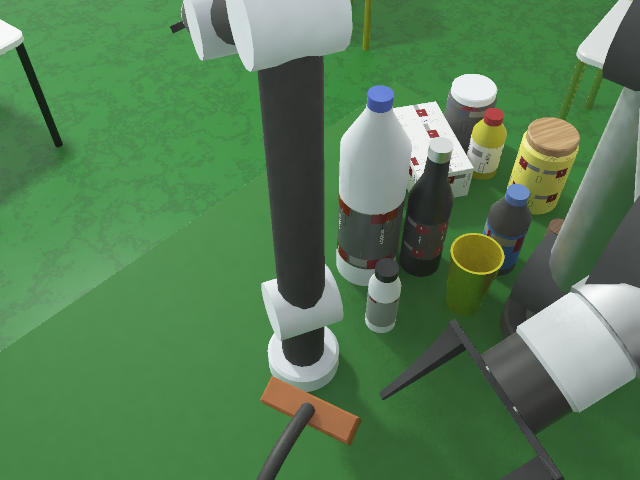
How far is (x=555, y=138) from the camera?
0.959 metres

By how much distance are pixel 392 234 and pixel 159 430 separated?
1.277 ft

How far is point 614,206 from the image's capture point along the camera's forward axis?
0.675 m

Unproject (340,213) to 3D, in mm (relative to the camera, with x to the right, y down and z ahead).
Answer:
(27, -35, 882)

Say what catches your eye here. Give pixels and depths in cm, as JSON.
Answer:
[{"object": "jar", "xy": [545, 161], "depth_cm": 95.9}]

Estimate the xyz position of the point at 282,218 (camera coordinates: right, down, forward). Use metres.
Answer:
(-0.036, -0.021, 0.633)

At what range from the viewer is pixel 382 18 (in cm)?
297.6

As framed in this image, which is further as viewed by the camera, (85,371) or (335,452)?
(85,371)

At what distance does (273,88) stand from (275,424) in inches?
18.22

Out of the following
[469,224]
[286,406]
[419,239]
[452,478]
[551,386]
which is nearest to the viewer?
[551,386]

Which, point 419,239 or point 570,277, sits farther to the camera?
point 419,239

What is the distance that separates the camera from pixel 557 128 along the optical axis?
97.3 centimetres

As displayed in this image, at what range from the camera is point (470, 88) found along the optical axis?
3.494ft

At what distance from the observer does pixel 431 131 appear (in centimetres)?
108.4

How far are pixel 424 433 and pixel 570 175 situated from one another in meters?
1.760

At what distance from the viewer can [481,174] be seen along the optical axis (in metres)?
1.091

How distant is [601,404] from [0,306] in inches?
68.26

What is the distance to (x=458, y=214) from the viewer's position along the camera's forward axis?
105.0cm
